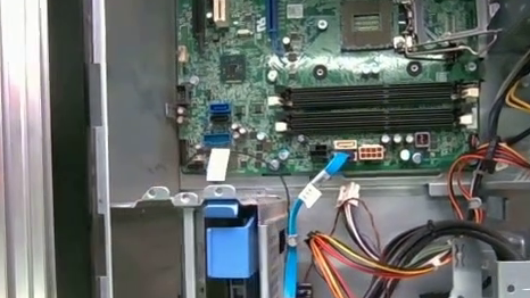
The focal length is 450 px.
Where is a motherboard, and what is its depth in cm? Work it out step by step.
Location: (332, 33)
Opposite edges: (179, 46), (482, 46)
Size in pixels = 482 − 179 = 303 px
True size ≈ 24.4 cm
Depth = focal length × true size / size in pixels = 450 × 24.4 / 303 = 36.2 cm
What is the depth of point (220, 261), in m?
0.23
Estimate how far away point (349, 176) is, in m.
0.38
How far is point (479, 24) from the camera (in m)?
0.33
